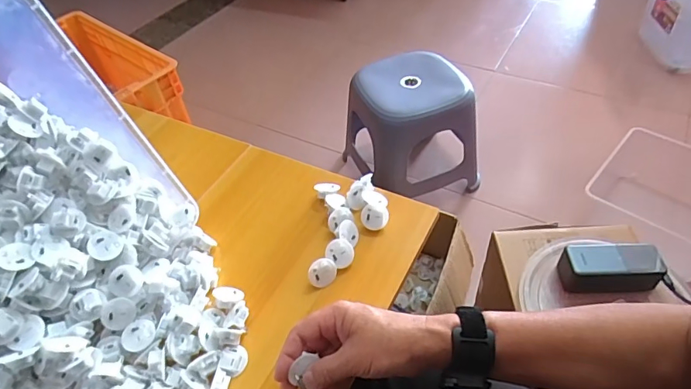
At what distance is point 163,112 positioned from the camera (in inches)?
47.32

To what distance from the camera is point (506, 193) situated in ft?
5.21

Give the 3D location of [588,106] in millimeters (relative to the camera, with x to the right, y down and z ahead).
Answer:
(751, -272, 1437)

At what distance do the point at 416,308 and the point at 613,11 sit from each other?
1250 millimetres

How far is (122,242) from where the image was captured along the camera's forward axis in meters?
0.50

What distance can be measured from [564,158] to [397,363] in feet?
4.43

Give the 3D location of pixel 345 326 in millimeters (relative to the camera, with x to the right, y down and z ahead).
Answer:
(0, 119, 419)

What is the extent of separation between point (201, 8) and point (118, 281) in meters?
1.73

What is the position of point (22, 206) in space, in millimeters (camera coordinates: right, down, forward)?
(-321, 12, 463)

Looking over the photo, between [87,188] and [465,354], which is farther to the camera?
[87,188]

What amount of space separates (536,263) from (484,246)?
0.48 m

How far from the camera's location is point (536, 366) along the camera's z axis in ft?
1.29

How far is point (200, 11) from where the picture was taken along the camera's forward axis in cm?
193.7

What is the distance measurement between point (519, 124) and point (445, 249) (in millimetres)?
652

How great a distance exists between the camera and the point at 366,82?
107.8 cm

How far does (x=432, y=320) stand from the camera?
0.41 m

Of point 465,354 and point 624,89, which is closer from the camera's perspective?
point 465,354

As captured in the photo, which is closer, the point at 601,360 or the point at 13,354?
the point at 601,360

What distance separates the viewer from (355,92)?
1086 millimetres

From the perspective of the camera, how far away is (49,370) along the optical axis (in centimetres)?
43.2

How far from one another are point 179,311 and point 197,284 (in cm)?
5.1

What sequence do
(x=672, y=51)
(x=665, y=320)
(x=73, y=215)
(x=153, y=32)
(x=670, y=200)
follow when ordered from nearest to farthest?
(x=665, y=320) < (x=73, y=215) < (x=670, y=200) < (x=672, y=51) < (x=153, y=32)

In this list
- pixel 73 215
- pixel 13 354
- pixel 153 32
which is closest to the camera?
pixel 13 354
